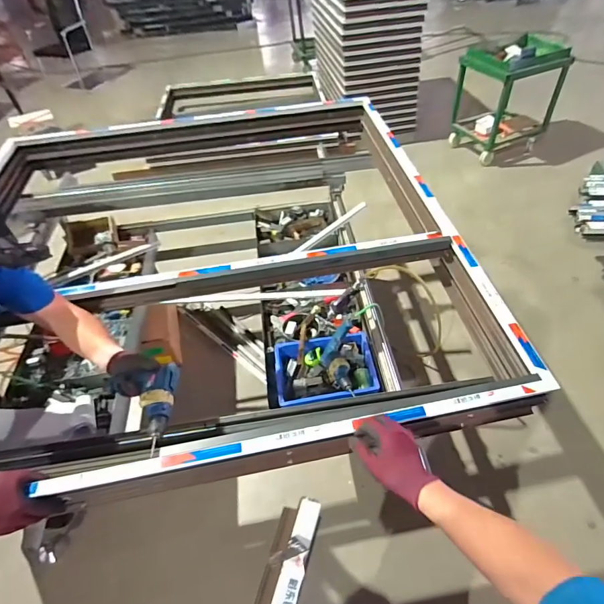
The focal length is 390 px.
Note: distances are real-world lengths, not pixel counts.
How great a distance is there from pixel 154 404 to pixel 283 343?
2.259ft

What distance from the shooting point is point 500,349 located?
37.87 inches

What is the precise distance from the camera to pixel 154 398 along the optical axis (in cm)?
86.9

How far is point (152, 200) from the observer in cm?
212.2

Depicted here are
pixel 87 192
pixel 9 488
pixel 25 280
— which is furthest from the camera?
pixel 87 192

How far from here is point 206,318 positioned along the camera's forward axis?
237.1 centimetres

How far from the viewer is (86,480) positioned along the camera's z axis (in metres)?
0.80

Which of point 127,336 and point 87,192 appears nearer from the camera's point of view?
point 127,336

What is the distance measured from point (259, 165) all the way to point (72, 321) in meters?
1.68

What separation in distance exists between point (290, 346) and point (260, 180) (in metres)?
1.02

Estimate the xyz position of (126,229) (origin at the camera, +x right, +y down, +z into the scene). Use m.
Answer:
(-0.877, -0.349, 2.127)

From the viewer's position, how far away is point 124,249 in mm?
2023

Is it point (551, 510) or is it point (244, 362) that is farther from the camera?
point (244, 362)

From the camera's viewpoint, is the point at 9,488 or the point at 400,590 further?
the point at 400,590

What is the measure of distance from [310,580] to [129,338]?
1.19 meters

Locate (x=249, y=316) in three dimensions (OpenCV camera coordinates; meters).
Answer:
(-0.299, 0.096, 2.320)

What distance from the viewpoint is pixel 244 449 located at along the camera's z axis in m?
0.77

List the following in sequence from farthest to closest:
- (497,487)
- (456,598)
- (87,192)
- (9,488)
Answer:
(87,192), (497,487), (456,598), (9,488)

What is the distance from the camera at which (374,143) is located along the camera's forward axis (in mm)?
1774

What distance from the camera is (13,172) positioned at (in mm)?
1933

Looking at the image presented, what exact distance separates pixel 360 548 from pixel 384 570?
0.386 ft

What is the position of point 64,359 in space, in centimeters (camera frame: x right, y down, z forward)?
(-91.2, 23.3, 157.1)

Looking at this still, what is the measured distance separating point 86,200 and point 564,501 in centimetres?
245.5
